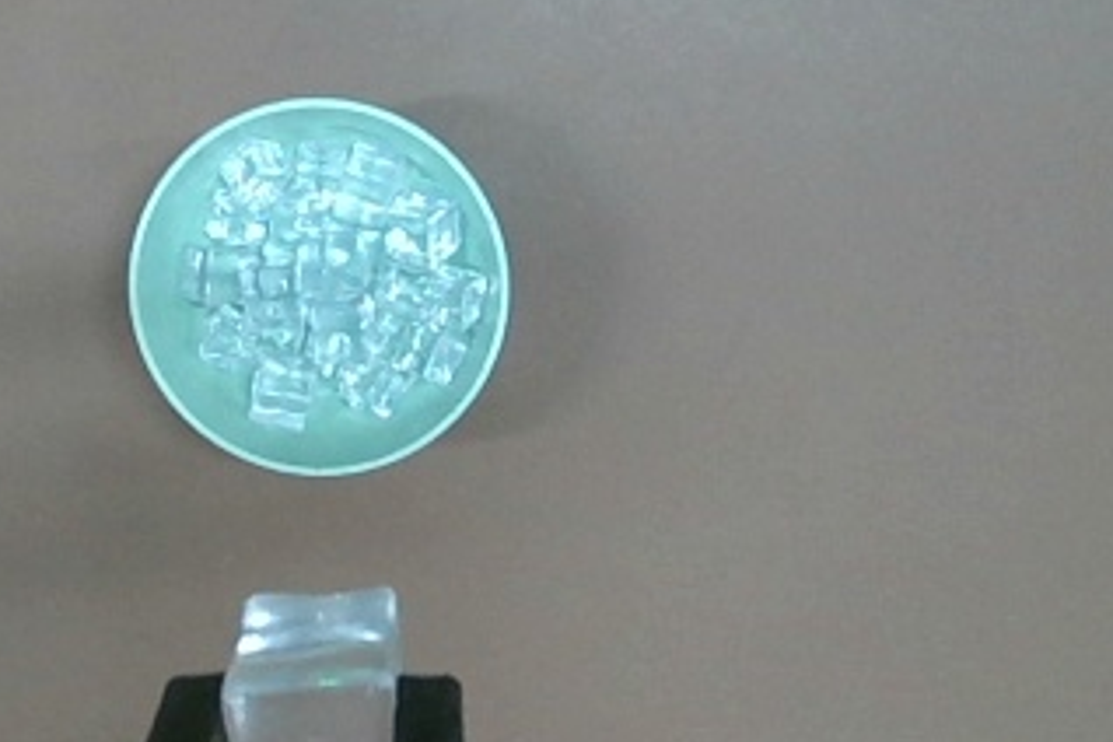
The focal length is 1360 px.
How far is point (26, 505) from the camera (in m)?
0.548
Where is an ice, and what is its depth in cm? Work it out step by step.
Location: (309, 691)
Endpoints: (225, 724), (393, 724)
Size in pixels = 393 - 225 = 168 px
Physical size: about 1.8 cm
Distance from the camera = focal length * physical size / size in pixels = 1360 * 1.8 / 168 = 14.6 cm
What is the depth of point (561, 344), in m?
0.529
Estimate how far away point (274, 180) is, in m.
0.502
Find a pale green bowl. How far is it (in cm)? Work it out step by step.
Location: (341, 442)
Endpoints: (131, 287), (509, 287)
Size in pixels = 509 - 131 = 378 px
Physical size: about 13.6 cm
Distance from the camera = focal length * physical size / size in pixels = 1360 * 13.6 / 378 = 48.9 cm
